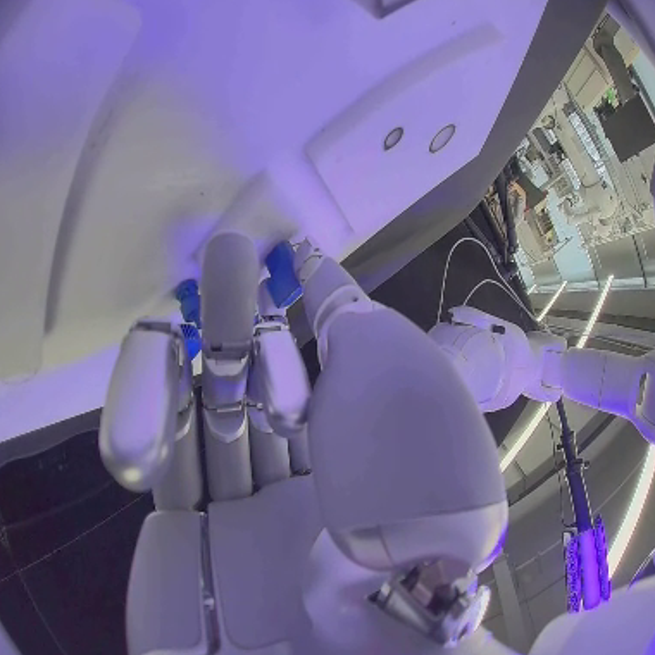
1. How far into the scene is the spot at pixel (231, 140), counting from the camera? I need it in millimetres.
Approximately 64 millimetres.
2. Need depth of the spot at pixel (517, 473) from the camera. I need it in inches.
Approximately 91.6 inches.
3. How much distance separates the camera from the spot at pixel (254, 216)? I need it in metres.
Approximately 0.103 metres.
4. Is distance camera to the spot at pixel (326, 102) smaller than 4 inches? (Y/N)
Y.
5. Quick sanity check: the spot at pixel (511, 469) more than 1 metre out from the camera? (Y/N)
Y.
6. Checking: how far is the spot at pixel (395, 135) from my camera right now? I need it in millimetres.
Approximately 105 millimetres.
